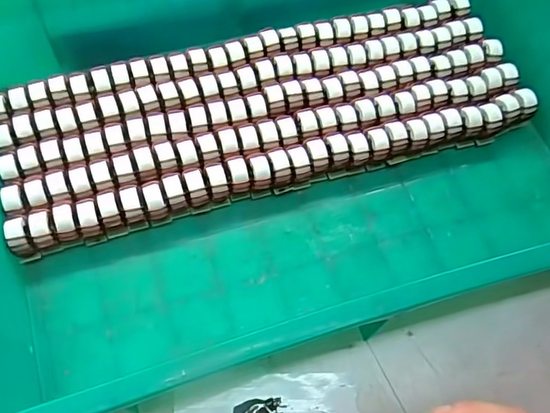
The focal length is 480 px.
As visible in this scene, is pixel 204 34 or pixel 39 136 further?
pixel 204 34

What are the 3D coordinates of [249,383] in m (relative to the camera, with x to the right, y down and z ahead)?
(-0.018, 0.114, 0.301)

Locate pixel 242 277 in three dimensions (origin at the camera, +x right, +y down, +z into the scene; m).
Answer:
(-0.024, 0.050, 0.330)

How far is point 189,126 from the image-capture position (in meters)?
0.35

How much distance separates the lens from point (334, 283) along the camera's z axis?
1.092 feet

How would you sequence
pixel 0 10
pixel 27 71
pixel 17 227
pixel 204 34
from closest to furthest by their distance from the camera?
pixel 17 227 → pixel 0 10 → pixel 27 71 → pixel 204 34

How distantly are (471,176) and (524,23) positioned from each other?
0.13 m

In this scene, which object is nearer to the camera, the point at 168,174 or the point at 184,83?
the point at 168,174

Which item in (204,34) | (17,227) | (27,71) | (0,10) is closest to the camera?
(17,227)

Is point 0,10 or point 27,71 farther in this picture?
point 27,71

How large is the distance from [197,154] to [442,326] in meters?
0.20

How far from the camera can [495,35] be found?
431 mm

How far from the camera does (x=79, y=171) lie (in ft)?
1.06

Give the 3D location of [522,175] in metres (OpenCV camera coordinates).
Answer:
(0.190, -0.022, 0.397)

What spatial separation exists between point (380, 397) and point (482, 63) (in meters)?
0.27

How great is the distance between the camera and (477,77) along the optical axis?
397 mm

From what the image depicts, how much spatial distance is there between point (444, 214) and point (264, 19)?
22.0 centimetres

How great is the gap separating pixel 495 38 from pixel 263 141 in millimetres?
221

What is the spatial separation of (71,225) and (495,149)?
32.5 cm

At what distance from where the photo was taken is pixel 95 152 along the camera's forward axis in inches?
13.14

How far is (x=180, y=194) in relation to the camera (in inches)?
12.85

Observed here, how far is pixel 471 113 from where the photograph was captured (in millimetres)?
381

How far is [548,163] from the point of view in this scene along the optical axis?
1.315ft
